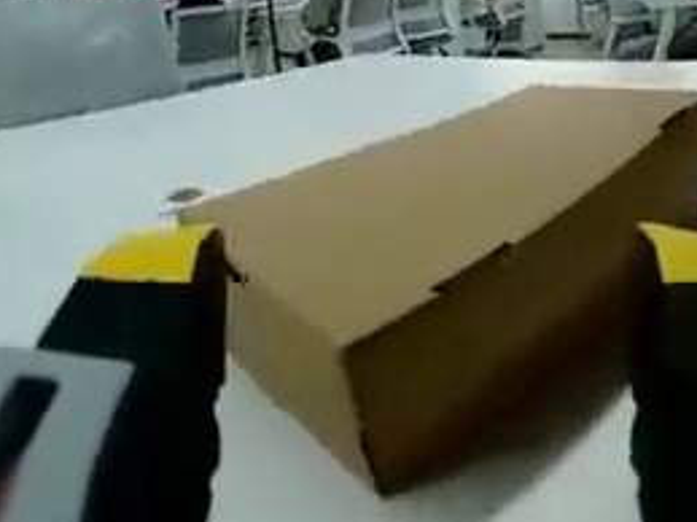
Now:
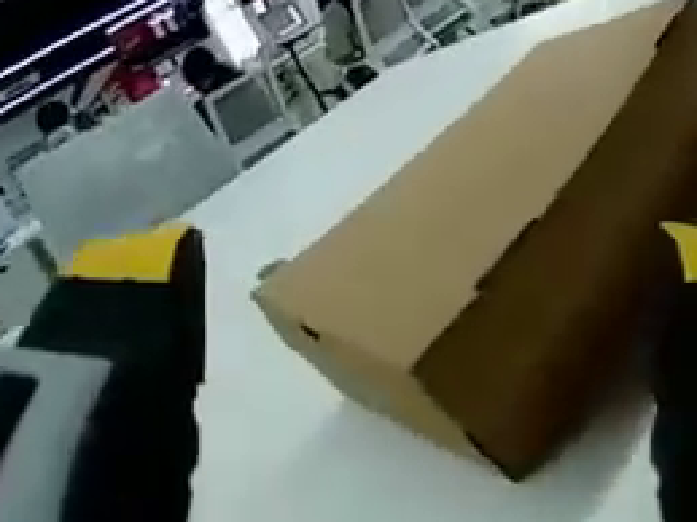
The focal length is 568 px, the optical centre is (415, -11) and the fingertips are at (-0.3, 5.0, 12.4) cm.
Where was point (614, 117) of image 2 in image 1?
[608, 177]
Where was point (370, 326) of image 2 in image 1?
[311, 290]
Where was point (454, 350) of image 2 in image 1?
[391, 344]
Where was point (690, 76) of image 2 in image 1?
[675, 171]
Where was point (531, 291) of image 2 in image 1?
[479, 314]
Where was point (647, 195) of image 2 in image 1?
[603, 264]
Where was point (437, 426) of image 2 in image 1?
[328, 418]
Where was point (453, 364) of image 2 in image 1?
[382, 359]
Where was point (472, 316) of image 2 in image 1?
[423, 316]
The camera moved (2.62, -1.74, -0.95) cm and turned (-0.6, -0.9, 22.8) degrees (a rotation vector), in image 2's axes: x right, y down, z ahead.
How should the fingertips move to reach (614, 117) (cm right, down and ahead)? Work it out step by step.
Match in image 1: (608, 177)
Lens distortion: too large to triangulate
Depth ≈ 25.7 cm
Right of the camera ≈ 9.6 cm
Down from the camera ≈ 6.2 cm
From the fingertips = (right, down, depth) − fingertips = (9.6, 6.2, 25.7) − (-0.3, 5.0, 12.4) = (9.9, 1.2, 13.3) cm
If I closed now, would that point be between the fingertips? no
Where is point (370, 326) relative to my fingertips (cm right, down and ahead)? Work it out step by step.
Match in image 1: (311, 290)
Lens distortion: too large to triangulate
Depth ≈ 19.4 cm
Right of the camera ≈ -1.8 cm
Down from the camera ≈ 13.3 cm
From the fingertips = (right, down, depth) − fingertips = (-1.8, 13.3, 19.4) − (-0.3, 5.0, 12.4) = (-1.5, 8.3, 7.0) cm
If I closed now, would that point be between the fingertips? no
